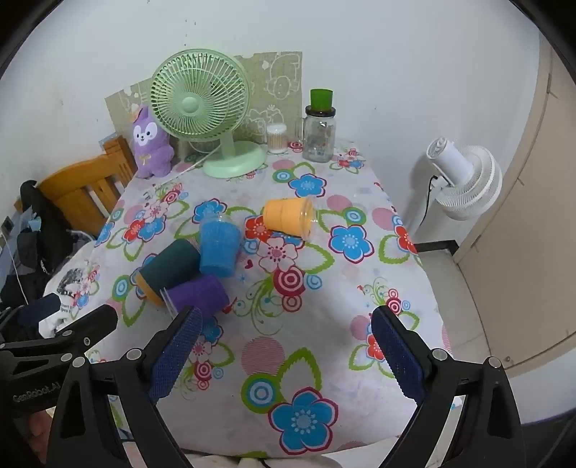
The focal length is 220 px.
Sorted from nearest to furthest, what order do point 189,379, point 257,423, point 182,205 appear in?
point 257,423 < point 189,379 < point 182,205

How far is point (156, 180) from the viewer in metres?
0.547

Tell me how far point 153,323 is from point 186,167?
45.7 cm

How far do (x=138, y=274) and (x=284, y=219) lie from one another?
9.94 inches

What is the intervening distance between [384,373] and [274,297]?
0.195 meters

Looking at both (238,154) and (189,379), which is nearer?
(189,379)

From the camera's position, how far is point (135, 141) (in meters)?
0.474

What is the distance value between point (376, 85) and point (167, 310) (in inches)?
29.89

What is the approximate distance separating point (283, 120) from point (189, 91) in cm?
33.3

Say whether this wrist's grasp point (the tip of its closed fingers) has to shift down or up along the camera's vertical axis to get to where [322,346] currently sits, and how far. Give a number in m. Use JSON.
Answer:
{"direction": "down", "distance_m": 0.099}

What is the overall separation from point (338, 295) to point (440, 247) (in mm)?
1300

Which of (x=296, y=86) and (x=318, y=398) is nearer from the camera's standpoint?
(x=318, y=398)

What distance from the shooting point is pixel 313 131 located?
1.576 ft

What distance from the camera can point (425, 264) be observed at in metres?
1.179

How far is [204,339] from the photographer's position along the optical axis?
28.3 centimetres

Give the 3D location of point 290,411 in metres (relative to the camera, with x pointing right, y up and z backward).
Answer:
(0.006, -0.207, -0.221)

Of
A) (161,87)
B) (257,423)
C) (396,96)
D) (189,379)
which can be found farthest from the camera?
(396,96)

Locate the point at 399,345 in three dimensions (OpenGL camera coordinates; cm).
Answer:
(4.8, -4.2, -7.9)

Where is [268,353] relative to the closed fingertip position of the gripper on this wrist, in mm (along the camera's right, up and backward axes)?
(-25, -107, -142)

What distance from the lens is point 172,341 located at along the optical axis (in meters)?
0.079

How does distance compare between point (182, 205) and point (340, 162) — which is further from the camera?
point (340, 162)

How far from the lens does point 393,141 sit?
2.107ft

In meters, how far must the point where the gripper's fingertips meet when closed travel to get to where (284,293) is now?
0.201

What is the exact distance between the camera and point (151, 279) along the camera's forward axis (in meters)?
0.285

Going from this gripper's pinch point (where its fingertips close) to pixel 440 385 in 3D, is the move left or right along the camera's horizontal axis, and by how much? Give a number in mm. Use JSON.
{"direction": "right", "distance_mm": 51}

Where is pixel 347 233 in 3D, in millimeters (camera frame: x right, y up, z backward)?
(111, 22, -394)

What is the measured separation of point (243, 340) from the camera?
283 millimetres
